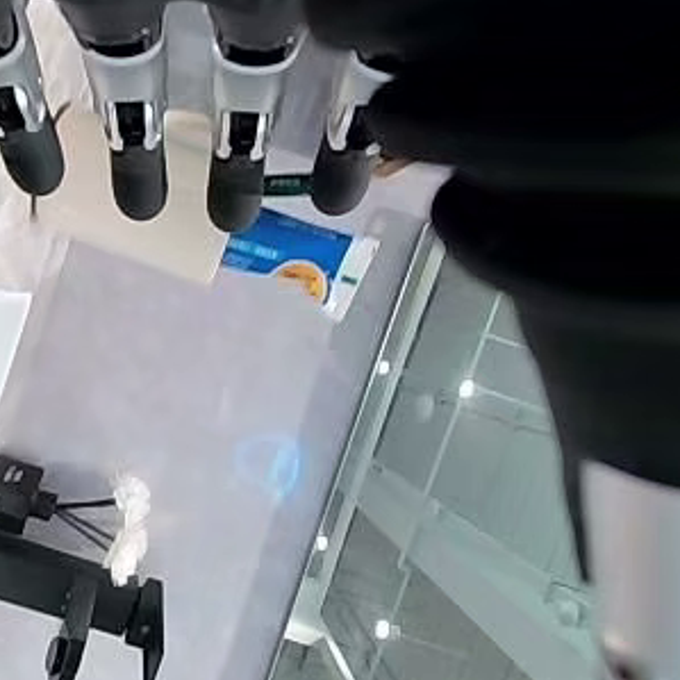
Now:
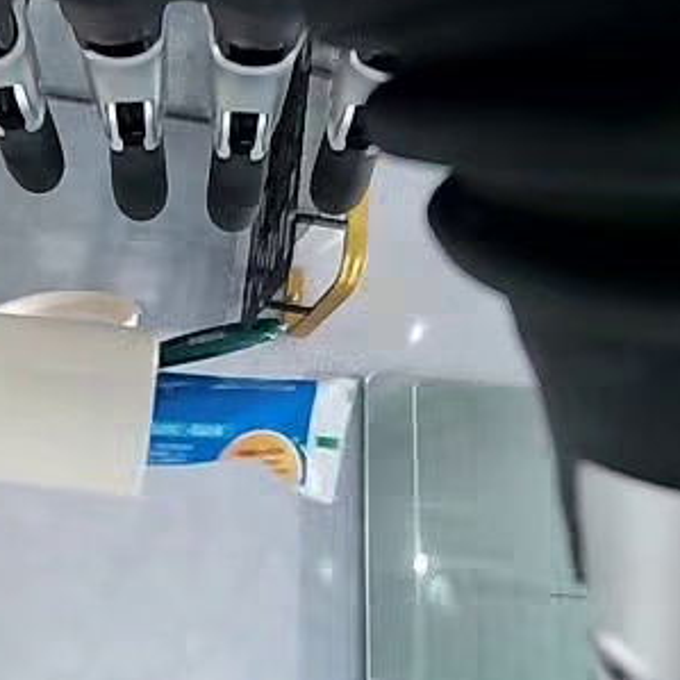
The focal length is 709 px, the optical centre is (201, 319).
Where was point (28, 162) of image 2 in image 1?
on the gripper
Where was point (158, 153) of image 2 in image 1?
on the gripper
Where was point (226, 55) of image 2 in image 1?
on the gripper
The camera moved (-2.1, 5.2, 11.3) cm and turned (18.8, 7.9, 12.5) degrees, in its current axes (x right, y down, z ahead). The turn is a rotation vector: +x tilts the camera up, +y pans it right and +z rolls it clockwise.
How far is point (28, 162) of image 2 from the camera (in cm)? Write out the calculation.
Same point in image 1: it moves with the camera, so can't triangulate
Depth by eye: about 16.9 cm
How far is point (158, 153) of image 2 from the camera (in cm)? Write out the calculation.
Same point in image 1: it moves with the camera, so can't triangulate
Depth by eye: about 17.6 cm
